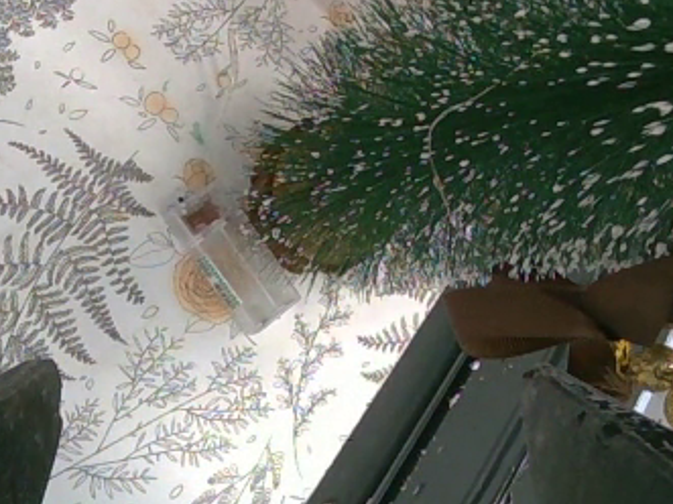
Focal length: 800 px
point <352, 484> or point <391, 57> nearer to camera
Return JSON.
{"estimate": "point <391, 57>"}

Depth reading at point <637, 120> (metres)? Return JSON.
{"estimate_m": 0.159}

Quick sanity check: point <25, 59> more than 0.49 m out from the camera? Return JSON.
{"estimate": false}

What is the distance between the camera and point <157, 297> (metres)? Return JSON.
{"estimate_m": 0.397}

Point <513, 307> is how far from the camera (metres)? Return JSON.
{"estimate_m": 0.196}

